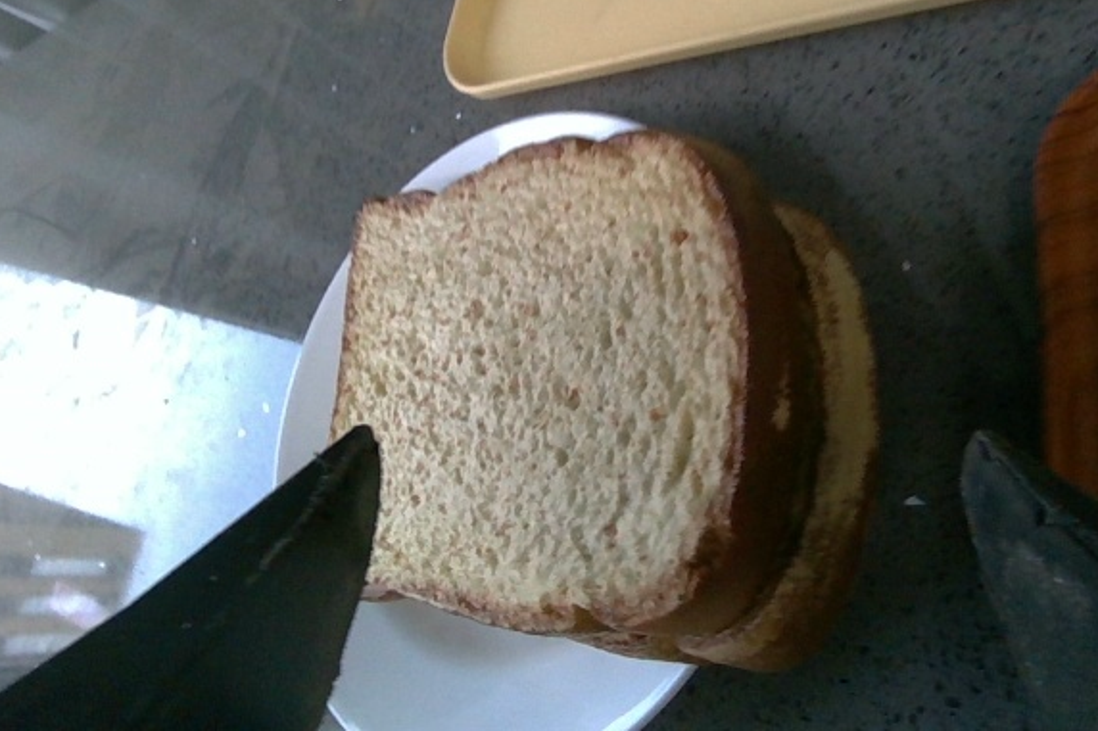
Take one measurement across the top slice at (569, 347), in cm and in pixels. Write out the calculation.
Real size ~ 10.6 cm
Edges: (569, 141), (569, 630)
Size in the image = 630 - 141 = 489 px
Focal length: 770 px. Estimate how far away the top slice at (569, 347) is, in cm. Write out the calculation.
Distance = focal length * real size / size in the image = 770 * 10.6 / 489 = 16.7 cm
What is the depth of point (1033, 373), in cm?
17.3
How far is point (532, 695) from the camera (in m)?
0.20
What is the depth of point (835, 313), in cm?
14.9
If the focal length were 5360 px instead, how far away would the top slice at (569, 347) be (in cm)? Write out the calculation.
Distance = focal length * real size / size in the image = 5360 * 10.6 / 489 = 116.2 cm
